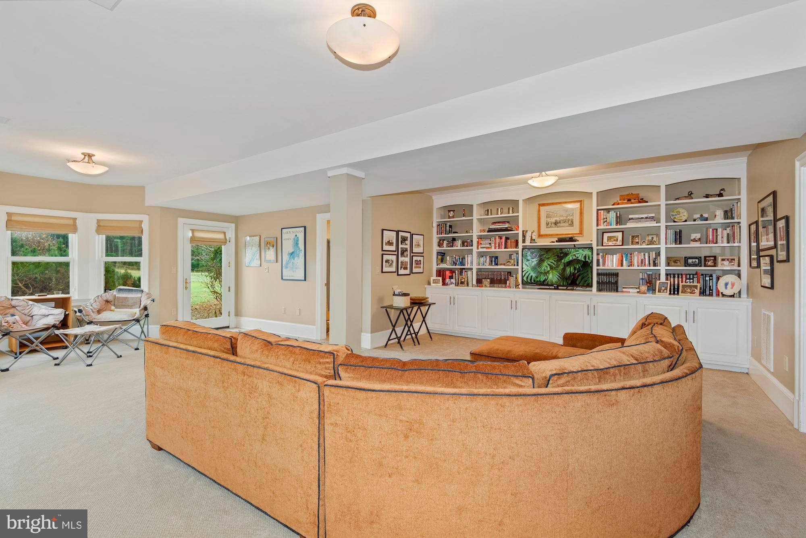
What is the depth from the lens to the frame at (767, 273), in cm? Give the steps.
Edge pixels: (766, 255), (766, 288)
Real span across the line of sight ≈ 35.2 cm
Span in the image = 288 - 255 = 33 px
Focal length ≈ 360 px
Depth = focal length · real span / span in the image = 360 · 35.2 / 33 = 384.0 cm
